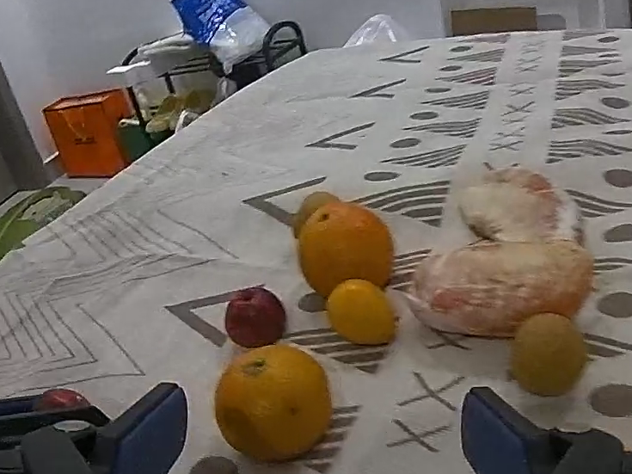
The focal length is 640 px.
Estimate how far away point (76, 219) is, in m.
0.406
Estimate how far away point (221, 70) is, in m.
1.985
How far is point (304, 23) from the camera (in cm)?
191.3
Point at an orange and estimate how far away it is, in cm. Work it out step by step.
Location: (273, 406)
Edge pixels: (216, 414), (330, 392)
Apparent span = sqrt((330 - 216)**2 + (414 - 392)**2) = 116 px
Physical span ~ 3.6 cm
Depth = focal length * physical span / apparent span = 640 * 3.6 / 116 = 19.9 cm
